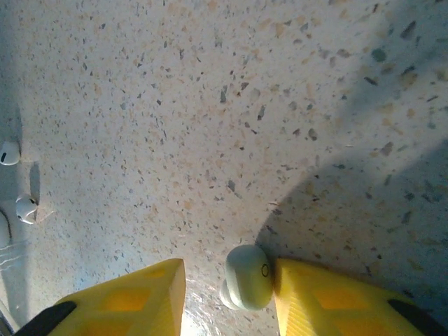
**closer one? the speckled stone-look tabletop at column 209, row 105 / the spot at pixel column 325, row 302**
The spot at pixel column 325, row 302

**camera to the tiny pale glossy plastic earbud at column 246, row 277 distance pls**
8.9 centimeters

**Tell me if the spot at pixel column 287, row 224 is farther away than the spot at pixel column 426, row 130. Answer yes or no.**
Yes

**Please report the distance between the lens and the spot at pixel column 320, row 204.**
8.0 centimeters

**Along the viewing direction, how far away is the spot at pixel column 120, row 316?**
5.8 centimeters

